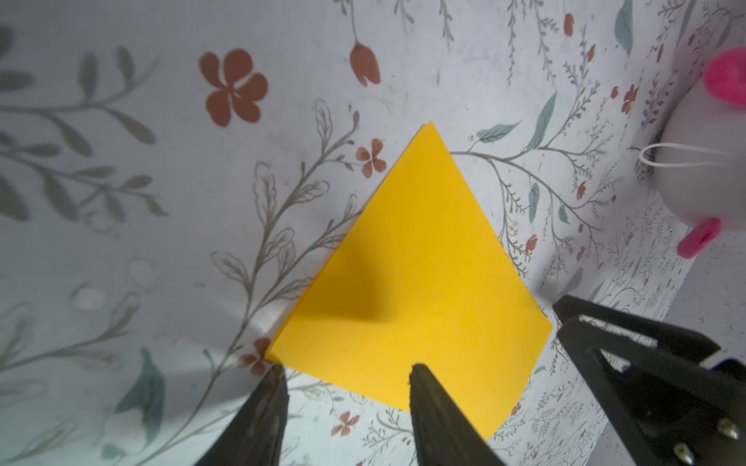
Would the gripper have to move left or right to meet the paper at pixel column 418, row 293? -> Right.
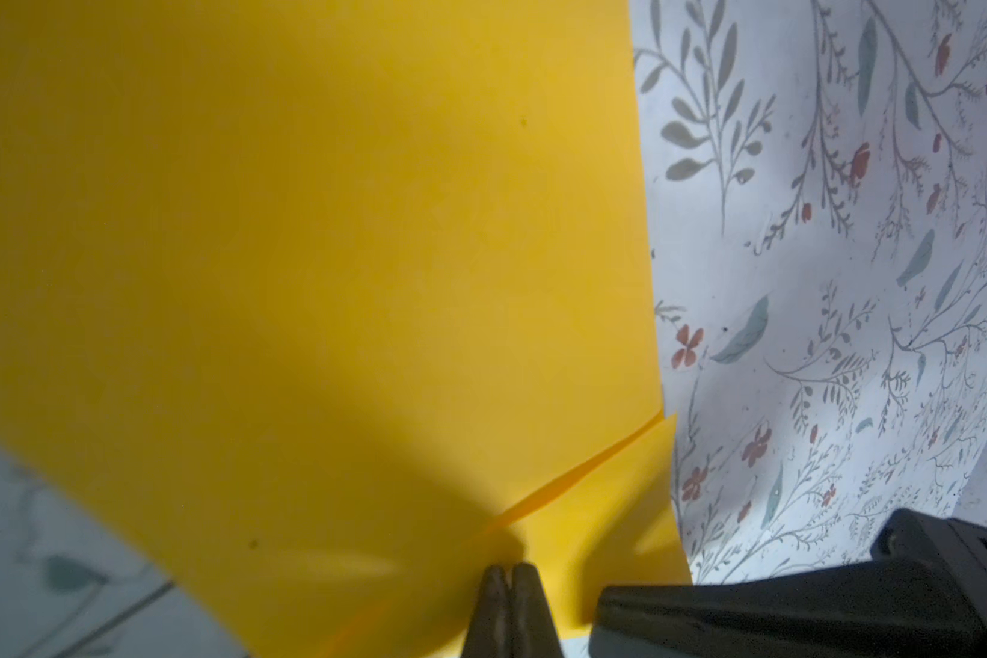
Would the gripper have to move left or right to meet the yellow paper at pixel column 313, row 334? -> Left.
